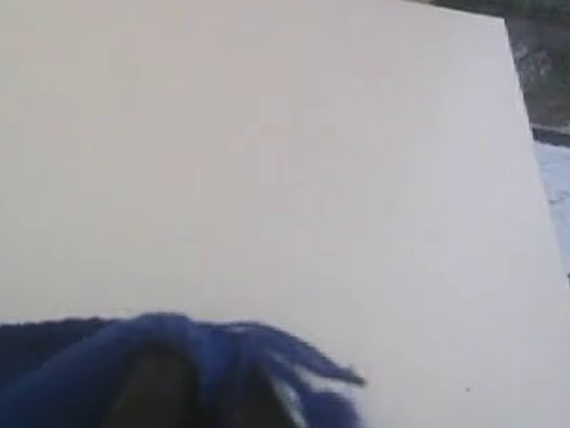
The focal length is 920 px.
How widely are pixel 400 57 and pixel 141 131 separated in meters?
0.227

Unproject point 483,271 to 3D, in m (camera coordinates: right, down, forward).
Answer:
(0.122, 0.036, 0.590)

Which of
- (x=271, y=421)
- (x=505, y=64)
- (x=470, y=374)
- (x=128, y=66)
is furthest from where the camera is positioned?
(x=505, y=64)

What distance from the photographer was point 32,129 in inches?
22.46

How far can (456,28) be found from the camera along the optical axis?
754 millimetres

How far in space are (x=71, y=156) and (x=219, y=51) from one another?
0.510 feet

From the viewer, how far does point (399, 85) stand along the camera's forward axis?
0.690m

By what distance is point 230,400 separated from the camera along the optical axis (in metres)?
0.101

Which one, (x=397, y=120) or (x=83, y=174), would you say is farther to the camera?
(x=397, y=120)

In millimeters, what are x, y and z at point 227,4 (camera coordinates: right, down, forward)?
(-44, -162, 703)

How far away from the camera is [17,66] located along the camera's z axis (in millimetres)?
604

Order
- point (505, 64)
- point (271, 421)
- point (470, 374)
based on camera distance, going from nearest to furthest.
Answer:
point (271, 421) < point (470, 374) < point (505, 64)

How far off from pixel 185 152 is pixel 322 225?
0.326ft

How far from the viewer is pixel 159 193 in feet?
1.848

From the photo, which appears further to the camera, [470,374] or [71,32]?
[71,32]

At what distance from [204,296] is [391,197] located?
156mm

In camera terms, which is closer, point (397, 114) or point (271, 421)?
point (271, 421)

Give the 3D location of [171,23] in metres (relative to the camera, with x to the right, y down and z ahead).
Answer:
(-0.084, -0.141, 0.672)

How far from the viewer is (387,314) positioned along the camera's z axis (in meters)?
0.549

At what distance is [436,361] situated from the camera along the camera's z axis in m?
0.537

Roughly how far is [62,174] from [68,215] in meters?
0.033

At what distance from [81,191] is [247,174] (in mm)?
109

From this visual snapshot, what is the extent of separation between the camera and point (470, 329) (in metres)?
0.557
